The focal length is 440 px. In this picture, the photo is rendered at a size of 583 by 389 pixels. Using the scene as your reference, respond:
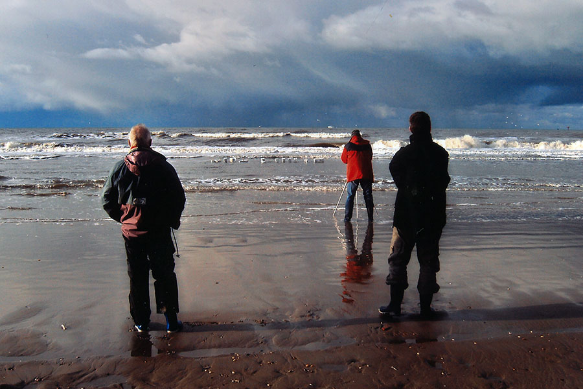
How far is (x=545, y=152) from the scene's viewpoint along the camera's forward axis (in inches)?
1315

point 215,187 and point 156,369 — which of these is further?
point 215,187

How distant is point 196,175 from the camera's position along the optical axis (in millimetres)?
16984

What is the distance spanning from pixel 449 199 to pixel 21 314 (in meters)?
9.88

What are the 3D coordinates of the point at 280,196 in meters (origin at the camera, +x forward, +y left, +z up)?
(11.79, 0.30, -0.06)

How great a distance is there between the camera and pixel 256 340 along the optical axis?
363 cm

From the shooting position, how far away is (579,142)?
41344 millimetres

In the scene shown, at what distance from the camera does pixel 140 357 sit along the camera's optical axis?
3381 mm

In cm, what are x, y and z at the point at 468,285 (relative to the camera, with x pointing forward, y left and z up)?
(490, -197, -102)

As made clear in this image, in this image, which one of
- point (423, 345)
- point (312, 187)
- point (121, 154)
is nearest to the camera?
point (423, 345)

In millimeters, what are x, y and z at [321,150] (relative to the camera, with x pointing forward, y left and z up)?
(33594, -2308, 3400)

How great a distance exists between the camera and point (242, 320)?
13.1 ft

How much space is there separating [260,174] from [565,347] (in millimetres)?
14223

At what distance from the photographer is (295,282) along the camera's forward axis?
5.03 meters

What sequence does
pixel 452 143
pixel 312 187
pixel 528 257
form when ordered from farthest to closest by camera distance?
1. pixel 452 143
2. pixel 312 187
3. pixel 528 257

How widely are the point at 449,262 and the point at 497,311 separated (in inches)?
62.3

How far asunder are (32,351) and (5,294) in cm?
156

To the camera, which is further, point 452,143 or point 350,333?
point 452,143

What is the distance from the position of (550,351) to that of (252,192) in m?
9.66

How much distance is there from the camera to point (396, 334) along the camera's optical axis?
147 inches

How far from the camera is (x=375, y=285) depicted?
495 centimetres

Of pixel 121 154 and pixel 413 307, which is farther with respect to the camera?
pixel 121 154

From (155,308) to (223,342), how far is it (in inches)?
41.7
